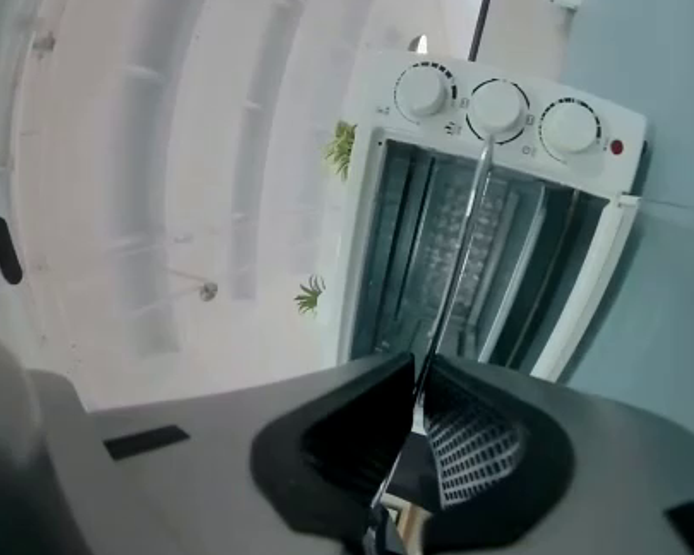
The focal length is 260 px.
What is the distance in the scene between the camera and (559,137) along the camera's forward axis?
0.130m

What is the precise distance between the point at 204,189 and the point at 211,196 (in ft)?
0.400

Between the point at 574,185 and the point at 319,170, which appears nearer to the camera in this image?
the point at 574,185

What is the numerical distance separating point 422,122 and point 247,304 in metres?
4.095

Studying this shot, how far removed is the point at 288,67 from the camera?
2.801 m

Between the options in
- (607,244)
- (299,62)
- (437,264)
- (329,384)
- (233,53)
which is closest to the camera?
(329,384)

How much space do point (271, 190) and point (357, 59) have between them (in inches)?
102.52

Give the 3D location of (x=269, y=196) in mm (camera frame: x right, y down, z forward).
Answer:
(-1110, -1095, 3589)

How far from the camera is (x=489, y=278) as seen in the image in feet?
1.374

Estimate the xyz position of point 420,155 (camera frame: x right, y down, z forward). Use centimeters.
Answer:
(7.9, -13.9, 26.4)

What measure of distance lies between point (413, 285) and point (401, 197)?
0.268 metres

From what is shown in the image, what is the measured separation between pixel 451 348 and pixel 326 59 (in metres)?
4.250

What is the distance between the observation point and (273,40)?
2.439 m

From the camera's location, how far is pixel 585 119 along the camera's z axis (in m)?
0.114

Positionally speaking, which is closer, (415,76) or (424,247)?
(415,76)

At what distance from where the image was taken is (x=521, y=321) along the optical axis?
10.25 inches

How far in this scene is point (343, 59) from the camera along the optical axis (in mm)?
3256

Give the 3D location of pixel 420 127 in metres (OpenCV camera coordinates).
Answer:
(0.055, -0.123, 0.183)

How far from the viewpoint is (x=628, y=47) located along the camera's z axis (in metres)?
0.111

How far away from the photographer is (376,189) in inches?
9.19

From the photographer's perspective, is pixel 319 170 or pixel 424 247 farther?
pixel 319 170

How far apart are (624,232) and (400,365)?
0.196 meters

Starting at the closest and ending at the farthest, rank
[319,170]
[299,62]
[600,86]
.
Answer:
[600,86], [299,62], [319,170]
